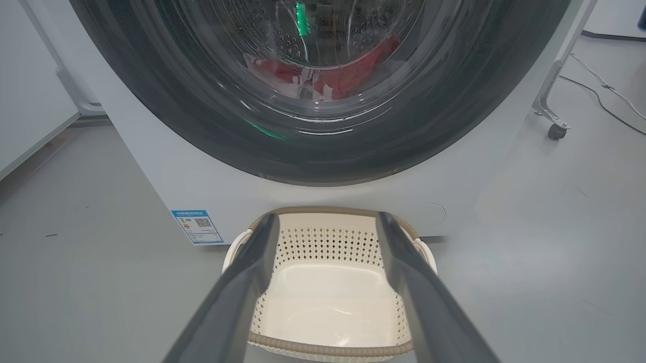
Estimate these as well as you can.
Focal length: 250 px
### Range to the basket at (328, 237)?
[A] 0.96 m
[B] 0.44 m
[B]

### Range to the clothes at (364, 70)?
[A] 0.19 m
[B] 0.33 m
[B]

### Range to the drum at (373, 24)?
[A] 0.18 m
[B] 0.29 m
[B]

